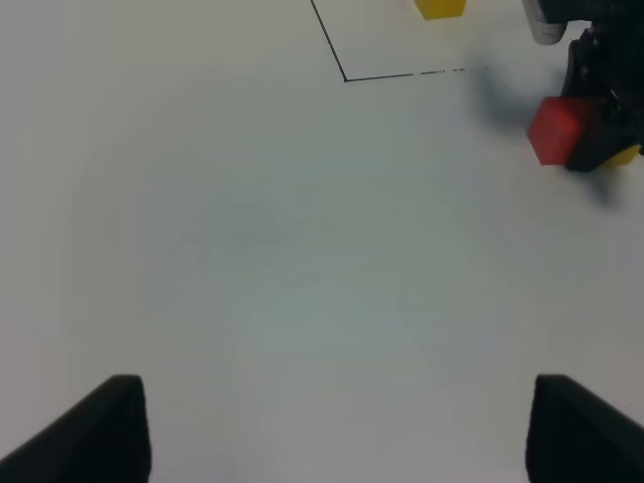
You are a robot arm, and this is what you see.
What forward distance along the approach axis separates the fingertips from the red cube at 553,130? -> 35.6 centimetres forward.
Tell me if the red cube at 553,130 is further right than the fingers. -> yes
